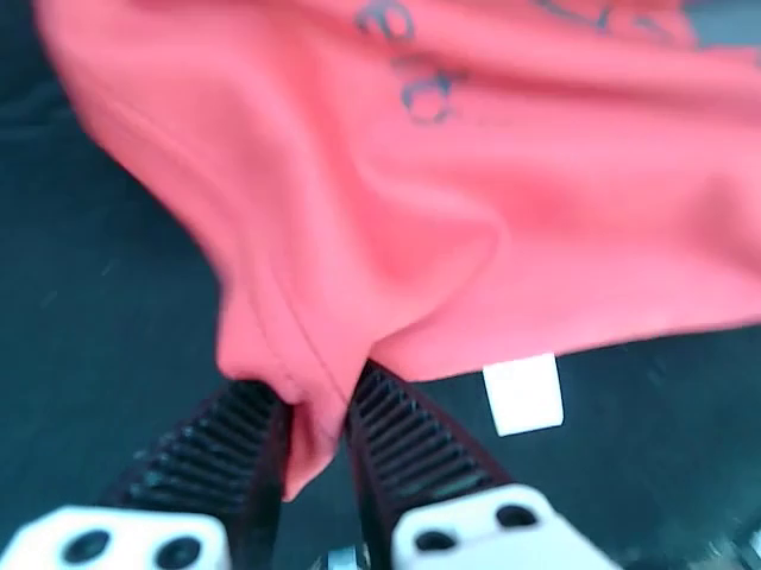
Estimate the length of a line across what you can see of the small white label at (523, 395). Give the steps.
Real size: about 2.4 cm
Edges: (489, 402), (560, 388)
Apparent size = sqrt((560 - 489)^2 + (402 - 388)^2) = 72 px
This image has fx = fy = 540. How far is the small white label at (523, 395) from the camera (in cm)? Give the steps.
Distance from the camera = focal length * real size / apparent size = 540 * 2.4 / 72 = 18.0 cm
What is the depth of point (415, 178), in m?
0.144
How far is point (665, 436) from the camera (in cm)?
19.1
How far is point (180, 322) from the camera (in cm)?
17.7
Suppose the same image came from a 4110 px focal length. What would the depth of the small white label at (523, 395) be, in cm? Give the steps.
Distance from the camera = focal length * real size / apparent size = 4110 * 2.4 / 72 = 137.0 cm
